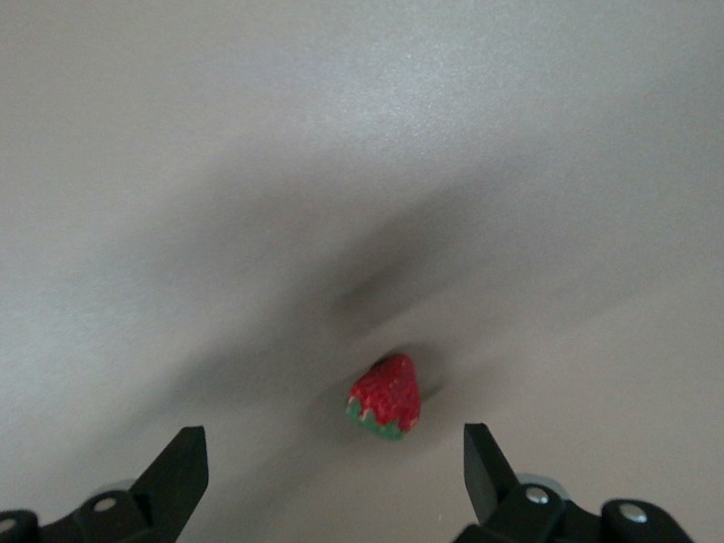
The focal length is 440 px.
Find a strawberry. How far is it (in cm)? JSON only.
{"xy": [382, 404], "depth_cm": 18.1}
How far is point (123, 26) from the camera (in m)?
0.169
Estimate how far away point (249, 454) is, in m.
0.215
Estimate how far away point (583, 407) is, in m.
0.208
